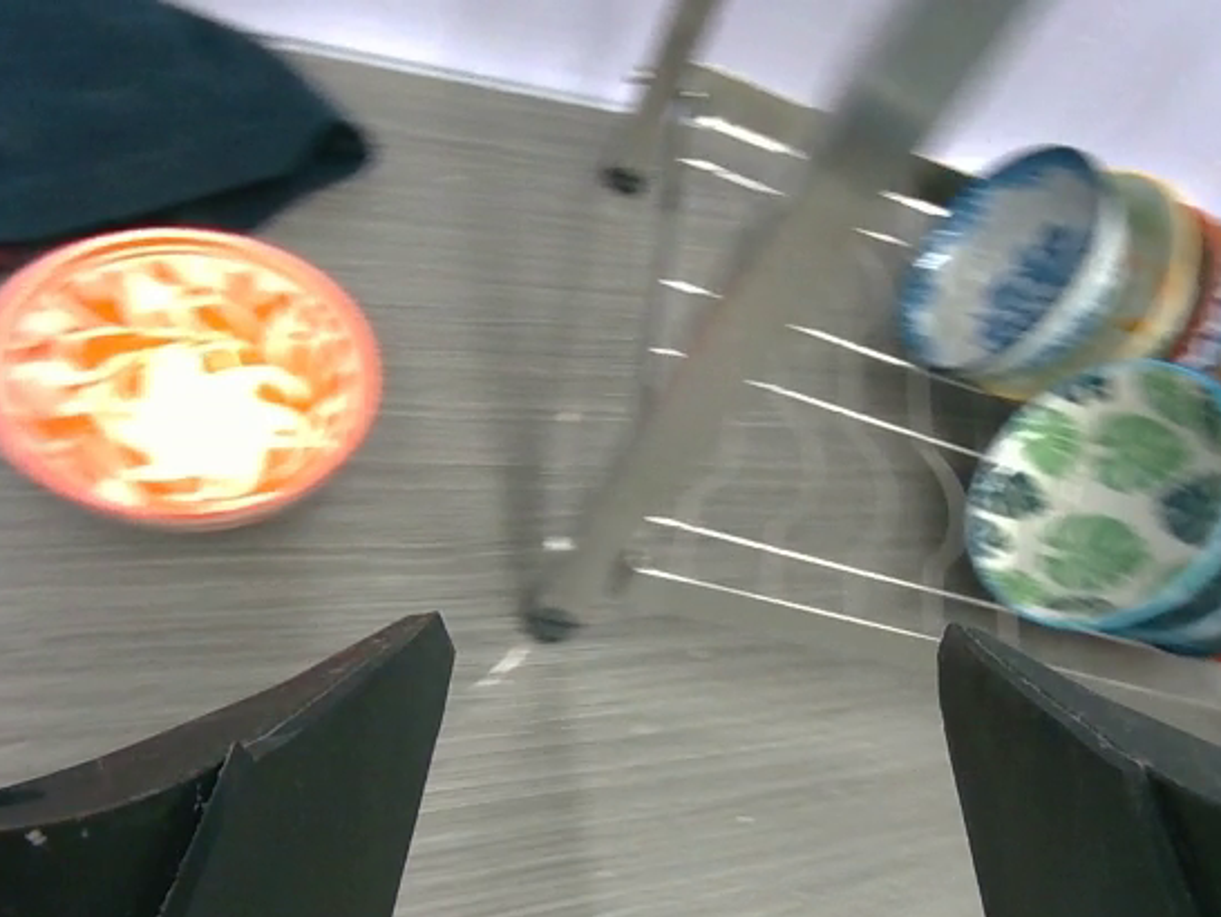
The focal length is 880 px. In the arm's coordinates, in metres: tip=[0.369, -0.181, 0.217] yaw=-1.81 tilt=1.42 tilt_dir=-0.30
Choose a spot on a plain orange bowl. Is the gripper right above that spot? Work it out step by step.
Plain orange bowl: pixel (184, 379)
Going straight down, the gripper lands at: (491, 848)
Offset right in the picture ≈ -0.137 m
Offset up in the picture ≈ 0.153 m
Picture right, in the arm's axes = (cos(yaw), sin(yaw)) = (cos(-1.81), sin(-1.81)) = (-0.237, -0.972)
Picture up, in the arm's axes = (-sin(yaw), cos(yaw)) = (0.972, -0.237)
Move = offset right · picture right + offset up · picture up = -0.137 · (-0.237, -0.972) + 0.153 · (0.972, -0.237) = (0.181, 0.097) m
Target = tip + move = (0.369, -0.181) + (0.181, 0.097) = (0.550, -0.084) m
Length of the move = √(0.181² + 0.097²) = 0.205 m
Lined up (within 0.02 m)? 0.205 ≥ 0.02, so no
